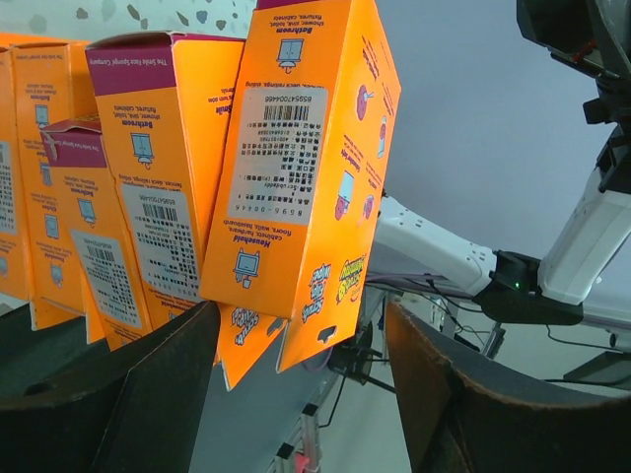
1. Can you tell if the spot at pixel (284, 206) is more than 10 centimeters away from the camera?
yes
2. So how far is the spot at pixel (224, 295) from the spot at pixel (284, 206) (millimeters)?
40 millimeters
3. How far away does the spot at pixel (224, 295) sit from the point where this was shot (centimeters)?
14.2 centimeters
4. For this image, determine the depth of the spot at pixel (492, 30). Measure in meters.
0.685 meters
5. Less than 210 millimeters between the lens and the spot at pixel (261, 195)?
yes
